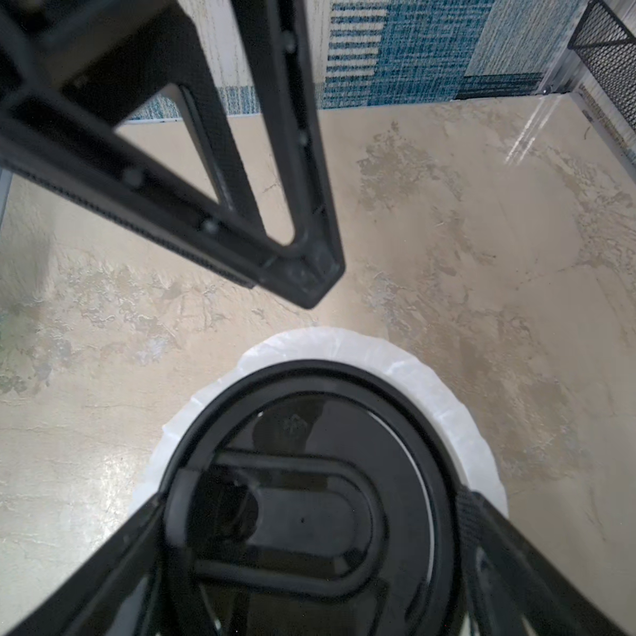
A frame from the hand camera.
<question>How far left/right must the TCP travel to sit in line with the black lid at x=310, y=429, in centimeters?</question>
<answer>left: 0.3</answer>
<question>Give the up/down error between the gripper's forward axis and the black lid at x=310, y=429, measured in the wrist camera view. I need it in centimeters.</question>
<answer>up: 1.3</answer>
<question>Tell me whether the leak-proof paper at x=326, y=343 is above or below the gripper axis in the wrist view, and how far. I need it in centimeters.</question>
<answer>up: 2.0</answer>
